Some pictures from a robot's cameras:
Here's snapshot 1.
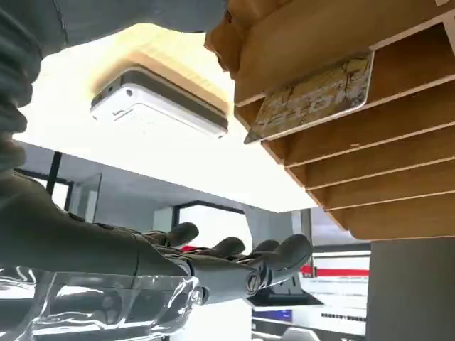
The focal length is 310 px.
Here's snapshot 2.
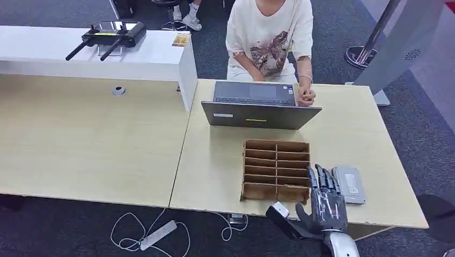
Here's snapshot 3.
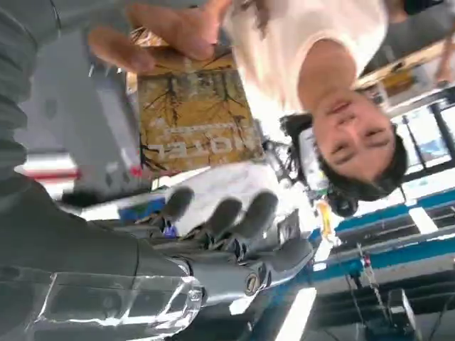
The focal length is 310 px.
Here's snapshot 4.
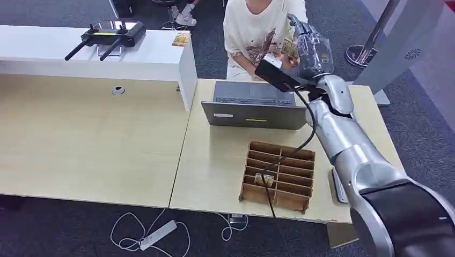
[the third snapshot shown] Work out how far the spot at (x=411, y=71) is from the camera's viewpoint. ~246.1 centimetres
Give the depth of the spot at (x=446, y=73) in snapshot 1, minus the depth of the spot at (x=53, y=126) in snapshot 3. -115.0 centimetres
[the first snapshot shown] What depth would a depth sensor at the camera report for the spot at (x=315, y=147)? ~17.5 centimetres
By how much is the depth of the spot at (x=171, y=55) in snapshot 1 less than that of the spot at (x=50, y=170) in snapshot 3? 103.5 centimetres
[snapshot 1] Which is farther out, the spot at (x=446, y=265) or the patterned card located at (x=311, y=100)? the spot at (x=446, y=265)
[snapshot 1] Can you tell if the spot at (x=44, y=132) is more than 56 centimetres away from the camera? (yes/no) no
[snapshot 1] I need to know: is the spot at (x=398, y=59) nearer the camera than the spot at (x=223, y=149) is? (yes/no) yes
